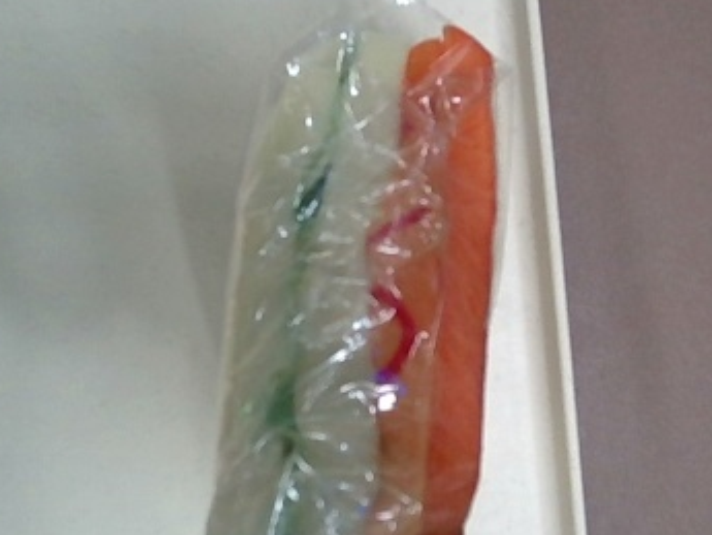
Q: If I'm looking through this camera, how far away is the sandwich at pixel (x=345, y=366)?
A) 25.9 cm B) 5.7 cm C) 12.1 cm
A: C
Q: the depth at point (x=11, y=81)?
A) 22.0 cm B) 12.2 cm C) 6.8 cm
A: A
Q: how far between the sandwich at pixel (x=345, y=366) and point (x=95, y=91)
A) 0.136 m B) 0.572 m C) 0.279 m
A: A
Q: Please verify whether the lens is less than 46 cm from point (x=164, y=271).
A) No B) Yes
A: B
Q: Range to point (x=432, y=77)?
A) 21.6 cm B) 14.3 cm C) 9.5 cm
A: B
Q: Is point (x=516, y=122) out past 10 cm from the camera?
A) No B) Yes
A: B
